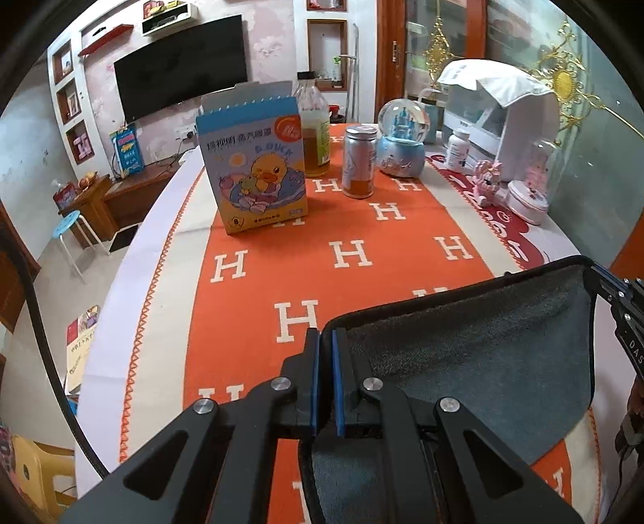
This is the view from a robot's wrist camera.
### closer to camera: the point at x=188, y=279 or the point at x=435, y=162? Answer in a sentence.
The point at x=188, y=279 is closest.

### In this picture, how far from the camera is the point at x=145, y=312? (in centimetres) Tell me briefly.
25.0 centimetres or so.

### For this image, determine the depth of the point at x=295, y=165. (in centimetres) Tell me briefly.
Estimated at 29.5 centimetres.

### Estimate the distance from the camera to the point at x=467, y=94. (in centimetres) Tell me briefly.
About 41.1 centimetres.

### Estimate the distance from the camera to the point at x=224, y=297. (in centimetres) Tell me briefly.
26.5 centimetres or so.

